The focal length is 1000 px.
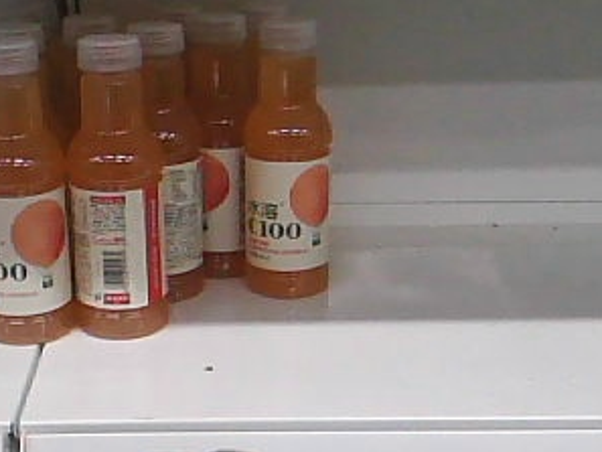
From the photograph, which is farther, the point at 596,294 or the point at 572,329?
the point at 596,294

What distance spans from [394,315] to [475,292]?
3.02 inches

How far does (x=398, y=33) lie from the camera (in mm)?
858

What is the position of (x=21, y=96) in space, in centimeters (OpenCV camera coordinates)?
(-17.3, -8.1, 61.4)

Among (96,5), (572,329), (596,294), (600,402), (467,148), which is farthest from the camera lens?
(467,148)

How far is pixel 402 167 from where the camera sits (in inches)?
34.90

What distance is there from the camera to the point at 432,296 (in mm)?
747

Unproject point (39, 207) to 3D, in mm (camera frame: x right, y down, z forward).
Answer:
(-166, -12, 625)

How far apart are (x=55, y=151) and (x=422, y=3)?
362mm

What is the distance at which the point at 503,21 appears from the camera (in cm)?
86.2

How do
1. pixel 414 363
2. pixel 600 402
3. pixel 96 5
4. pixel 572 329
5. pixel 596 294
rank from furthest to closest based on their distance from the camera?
pixel 96 5 > pixel 596 294 > pixel 572 329 > pixel 414 363 > pixel 600 402

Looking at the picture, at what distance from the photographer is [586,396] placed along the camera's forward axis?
611mm

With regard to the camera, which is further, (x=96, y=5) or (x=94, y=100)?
(x=96, y=5)

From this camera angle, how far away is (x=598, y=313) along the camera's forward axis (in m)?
0.727

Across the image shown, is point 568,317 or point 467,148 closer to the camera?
point 568,317

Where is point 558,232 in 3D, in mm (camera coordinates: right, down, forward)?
(218, 6, 890)

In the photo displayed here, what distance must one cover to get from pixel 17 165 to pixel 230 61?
18.9 cm

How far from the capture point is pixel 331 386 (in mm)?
613

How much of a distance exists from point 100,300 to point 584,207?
0.461 metres

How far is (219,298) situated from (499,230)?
28.2cm

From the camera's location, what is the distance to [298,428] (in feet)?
1.870

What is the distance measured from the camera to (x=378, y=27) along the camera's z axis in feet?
2.806
